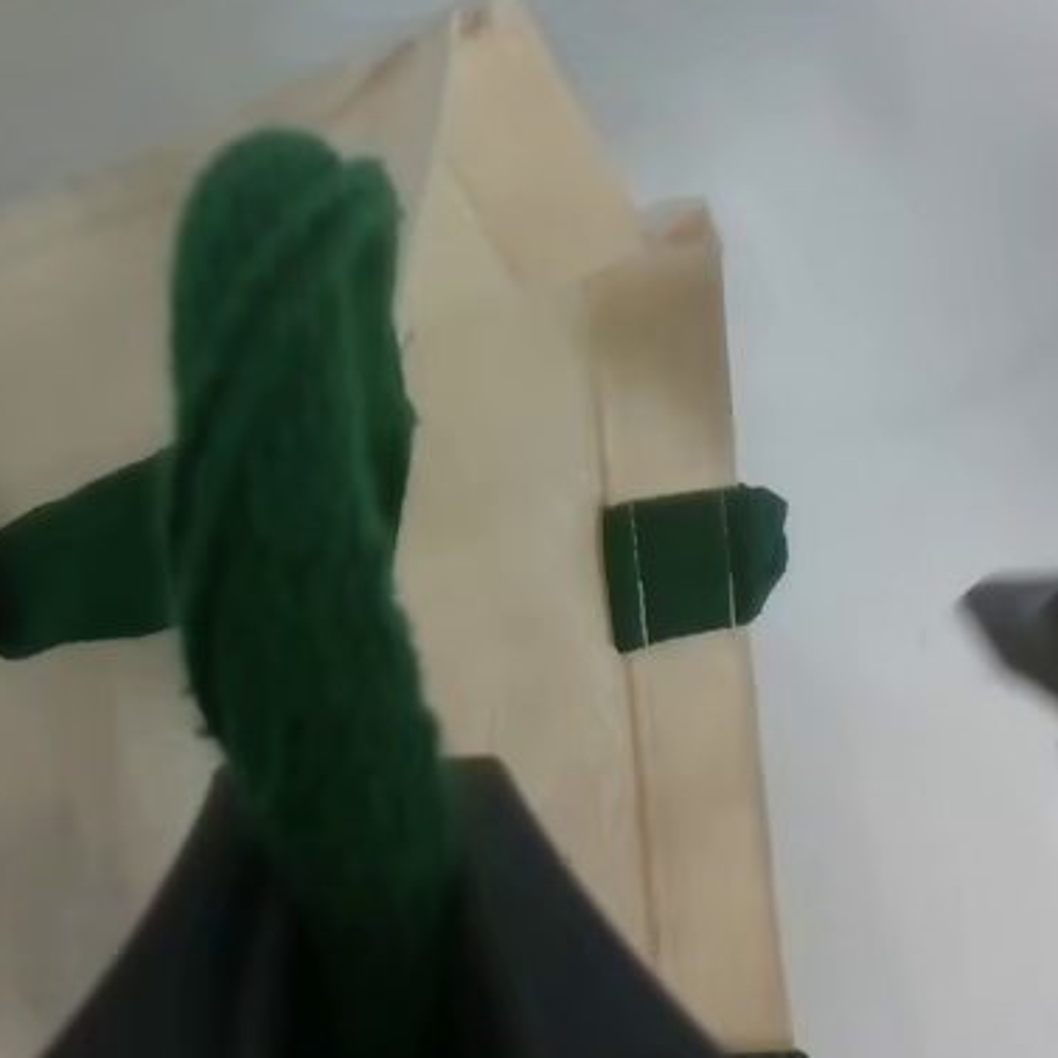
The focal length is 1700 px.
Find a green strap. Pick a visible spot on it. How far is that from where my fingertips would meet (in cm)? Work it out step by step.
Where the fingertips would meet: pixel (359, 885), depth ≈ 12.4 cm
Green strap: pixel (694, 559), depth ≈ 46.3 cm
Forward = object depth - fingertip depth = 46.3 - 12.4 = 33.9 cm
Right of the fingertips ≈ 10.0 cm
Down from the fingertips ≈ -0.6 cm
Total distance = √(forward² + right² + down²) = √(33.9² + 10.0² + (-0.6)²) = 35.3 cm
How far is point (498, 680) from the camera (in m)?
0.45
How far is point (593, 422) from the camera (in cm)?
46.7
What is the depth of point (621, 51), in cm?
51.5
